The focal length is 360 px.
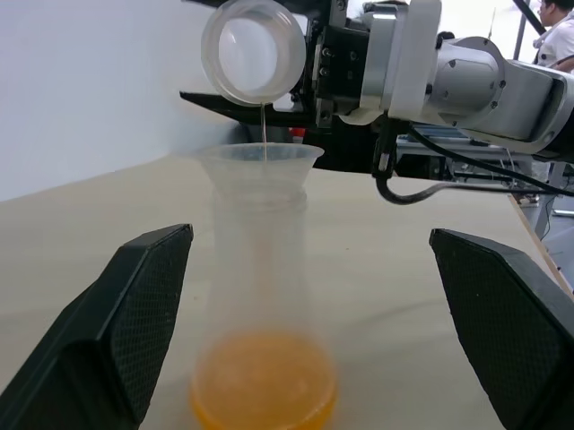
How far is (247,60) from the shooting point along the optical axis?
0.608 ft

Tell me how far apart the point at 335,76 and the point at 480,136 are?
129mm

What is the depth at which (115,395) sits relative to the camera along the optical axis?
0.061 meters

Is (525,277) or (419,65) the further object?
(419,65)

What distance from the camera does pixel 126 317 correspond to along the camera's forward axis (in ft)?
0.203

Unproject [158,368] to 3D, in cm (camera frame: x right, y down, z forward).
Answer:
(-2.8, 3.3, 7.5)

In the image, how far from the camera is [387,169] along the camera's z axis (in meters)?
0.233

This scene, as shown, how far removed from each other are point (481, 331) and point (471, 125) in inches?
7.54

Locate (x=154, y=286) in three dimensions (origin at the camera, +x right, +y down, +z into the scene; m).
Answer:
(-0.027, 0.015, 0.073)

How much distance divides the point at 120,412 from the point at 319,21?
196 millimetres

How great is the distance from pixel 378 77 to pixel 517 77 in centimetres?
10.2

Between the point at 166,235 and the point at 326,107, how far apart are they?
14.4cm

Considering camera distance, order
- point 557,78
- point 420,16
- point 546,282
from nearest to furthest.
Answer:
point 546,282
point 420,16
point 557,78

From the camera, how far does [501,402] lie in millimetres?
68

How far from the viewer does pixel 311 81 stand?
0.649 feet

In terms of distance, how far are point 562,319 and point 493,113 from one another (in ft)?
0.672

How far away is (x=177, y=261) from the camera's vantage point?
0.295 ft

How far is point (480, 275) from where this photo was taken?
3.06 inches

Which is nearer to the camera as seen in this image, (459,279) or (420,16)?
(459,279)

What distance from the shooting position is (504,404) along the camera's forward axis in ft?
0.222

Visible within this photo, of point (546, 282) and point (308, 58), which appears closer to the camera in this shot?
point (546, 282)

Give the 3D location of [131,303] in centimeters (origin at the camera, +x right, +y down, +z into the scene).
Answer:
(-2.8, 1.6, 6.3)

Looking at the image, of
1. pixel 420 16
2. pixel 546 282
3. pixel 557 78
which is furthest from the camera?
pixel 557 78
